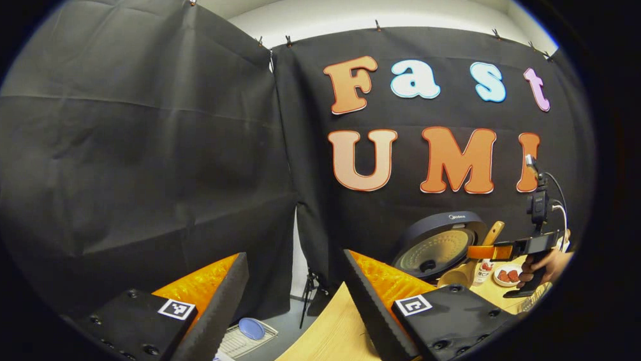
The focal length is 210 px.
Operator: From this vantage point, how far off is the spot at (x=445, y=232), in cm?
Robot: Roughly 37.1 centimeters.
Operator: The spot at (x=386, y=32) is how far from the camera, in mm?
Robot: It's roughly 810 millimeters from the lens.
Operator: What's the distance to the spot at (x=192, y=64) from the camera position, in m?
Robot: Somewhere near 0.496 meters.
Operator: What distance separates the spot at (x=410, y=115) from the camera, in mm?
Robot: It's about 863 millimeters away.
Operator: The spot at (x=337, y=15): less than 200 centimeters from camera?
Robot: yes
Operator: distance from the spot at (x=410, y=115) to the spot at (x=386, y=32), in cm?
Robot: Roughly 57.8 centimeters in a straight line.
